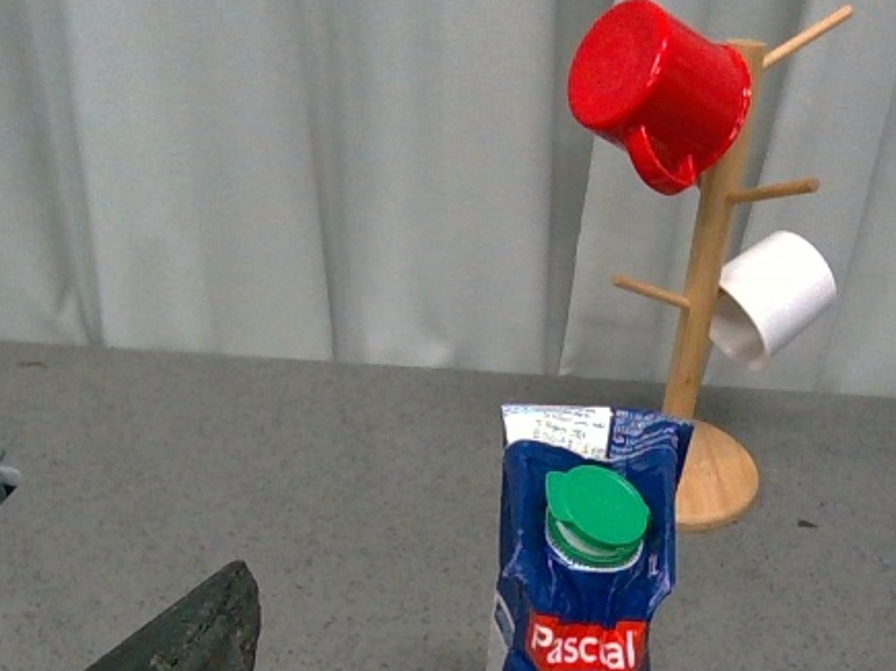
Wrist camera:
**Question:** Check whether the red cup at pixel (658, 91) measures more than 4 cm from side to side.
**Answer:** yes

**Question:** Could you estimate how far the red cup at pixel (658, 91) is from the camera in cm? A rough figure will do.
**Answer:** approx. 39 cm

